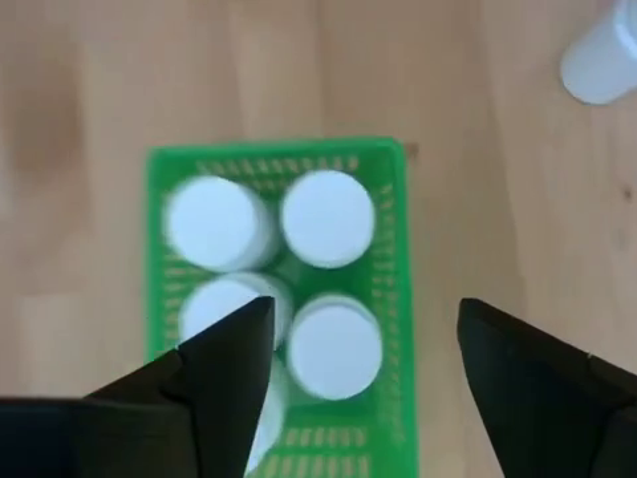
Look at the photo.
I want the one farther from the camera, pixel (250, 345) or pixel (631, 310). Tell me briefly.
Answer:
Probably pixel (631, 310).
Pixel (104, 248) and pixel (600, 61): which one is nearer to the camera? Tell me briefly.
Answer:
pixel (600, 61)
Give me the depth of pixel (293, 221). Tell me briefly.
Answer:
Roughly 168 millimetres.
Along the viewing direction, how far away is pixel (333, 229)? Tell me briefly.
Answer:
Close to 168 millimetres.
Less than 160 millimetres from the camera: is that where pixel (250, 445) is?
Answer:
Yes.
